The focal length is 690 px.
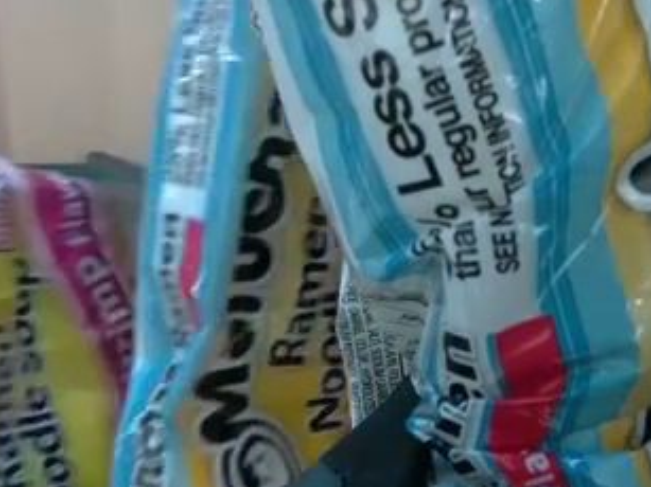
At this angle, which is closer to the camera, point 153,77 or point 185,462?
point 185,462

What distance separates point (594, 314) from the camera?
61 millimetres

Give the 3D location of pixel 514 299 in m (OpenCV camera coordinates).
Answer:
(0.018, 0.005, 0.063)

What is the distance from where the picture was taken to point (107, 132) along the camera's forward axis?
262 mm

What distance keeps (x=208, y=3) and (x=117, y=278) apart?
3.32 inches

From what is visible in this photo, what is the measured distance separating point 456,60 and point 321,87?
14 millimetres

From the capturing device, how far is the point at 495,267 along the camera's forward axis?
2.48 inches

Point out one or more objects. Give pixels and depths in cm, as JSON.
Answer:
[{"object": "yellow-and-blue noodle packet", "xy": [476, 255], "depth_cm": 6.4}]

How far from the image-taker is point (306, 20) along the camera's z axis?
69 millimetres

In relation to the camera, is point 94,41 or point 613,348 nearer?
point 613,348

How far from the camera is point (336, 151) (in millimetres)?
71

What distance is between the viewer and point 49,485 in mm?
162

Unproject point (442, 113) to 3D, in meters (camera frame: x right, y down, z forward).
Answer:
(0.011, -0.012, 0.064)

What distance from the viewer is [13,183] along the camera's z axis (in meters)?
0.174

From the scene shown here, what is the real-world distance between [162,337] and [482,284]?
3.11 inches

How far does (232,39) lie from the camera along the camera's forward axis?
11.7 centimetres

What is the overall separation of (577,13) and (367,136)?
0.075 feet

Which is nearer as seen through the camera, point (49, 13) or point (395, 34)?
point (395, 34)
